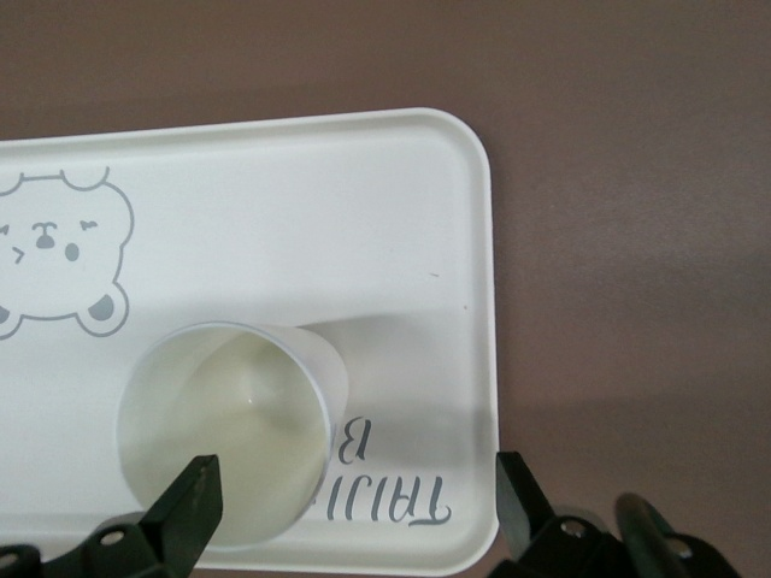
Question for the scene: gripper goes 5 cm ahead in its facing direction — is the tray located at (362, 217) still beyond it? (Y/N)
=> Y
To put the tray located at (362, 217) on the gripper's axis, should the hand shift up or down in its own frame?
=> The gripper should go up.
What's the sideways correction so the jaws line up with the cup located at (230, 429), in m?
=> Maybe 0.062 m to the left.
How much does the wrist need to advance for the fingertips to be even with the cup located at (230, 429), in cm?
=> About 5.2 cm, forward only.
